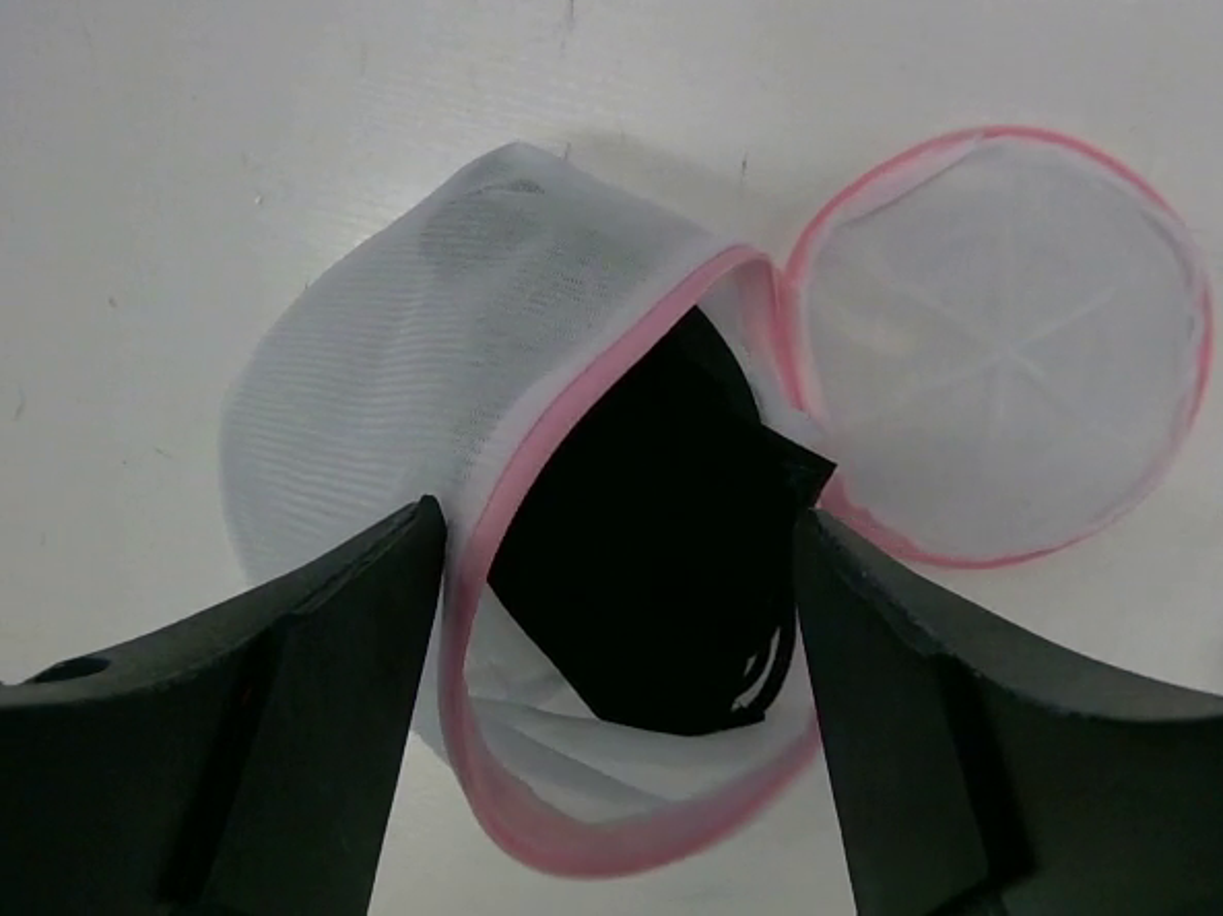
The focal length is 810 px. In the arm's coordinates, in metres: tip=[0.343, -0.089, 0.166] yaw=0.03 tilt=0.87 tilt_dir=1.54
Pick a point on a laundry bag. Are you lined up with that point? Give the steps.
Laundry bag: pixel (929, 281)
Where the gripper would land if lowered vertically: (607, 466)
Offset right in the picture ≈ 0.118 m
Offset up in the picture ≈ 0.069 m
Picture right, in the arm's axes = (cos(yaw), sin(yaw)) = (cos(0.03), sin(0.03)) = (1.000, 0.030)
Picture up, in the arm's axes = (-sin(yaw), cos(yaw)) = (-0.030, 1.000)
Move = offset right × picture right + offset up × picture up = 0.118 × (1.000, 0.030) + 0.069 × (-0.030, 1.000) = (0.116, 0.073) m
Target = tip + move = (0.343, -0.089) + (0.116, 0.073) = (0.459, -0.016) m
Distance to move = √(0.116² + 0.073²) = 0.137 m
Lined up (within 0.02 m)? 0.137 ≥ 0.02, so no
